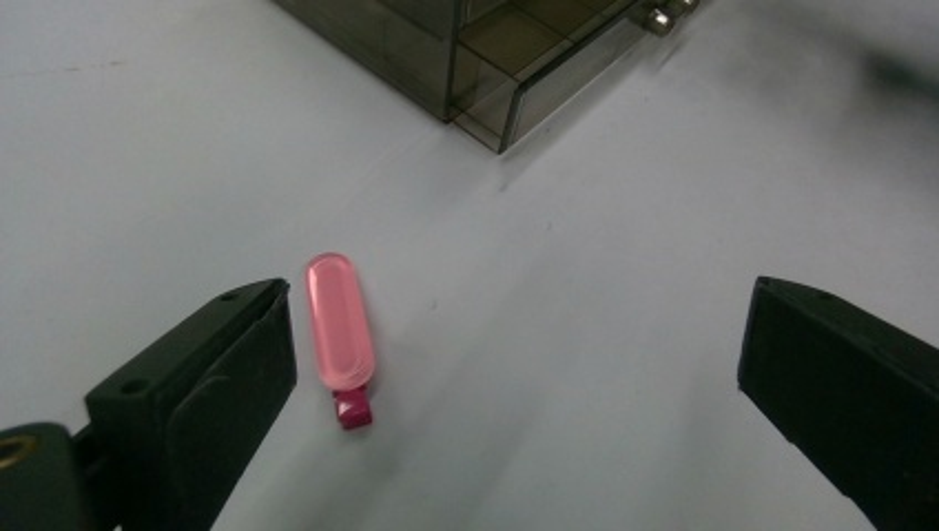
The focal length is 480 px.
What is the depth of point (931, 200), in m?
0.203
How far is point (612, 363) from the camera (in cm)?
14.8
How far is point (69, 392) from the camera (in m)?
0.124
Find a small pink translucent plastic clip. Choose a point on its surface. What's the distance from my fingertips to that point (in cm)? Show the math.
Where the fingertips would meet: pixel (513, 293), depth: about 11.2 cm
Small pink translucent plastic clip: pixel (337, 332), depth: about 13.3 cm
Ahead = object depth - fingertip depth = 13.3 - 11.2 = 2.1 cm
Right of the fingertips: about -4.7 cm
Down from the fingertips: about 1.2 cm
Distance = sqrt(ahead^2 + right^2 + down^2) = sqrt(2.1^2 + (-4.7)^2 + 1.2^2) = 5.3 cm
